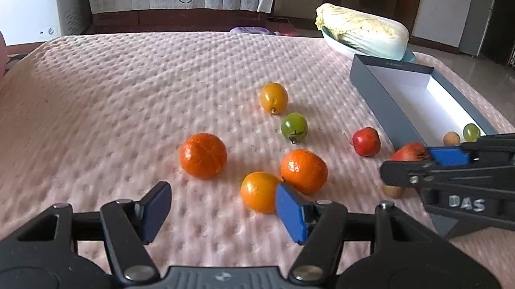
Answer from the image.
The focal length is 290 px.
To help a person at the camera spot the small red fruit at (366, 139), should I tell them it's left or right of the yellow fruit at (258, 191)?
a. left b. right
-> b
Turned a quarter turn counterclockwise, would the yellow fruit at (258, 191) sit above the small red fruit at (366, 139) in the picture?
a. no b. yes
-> a
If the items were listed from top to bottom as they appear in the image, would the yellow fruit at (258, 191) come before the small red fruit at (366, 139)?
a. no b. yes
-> a
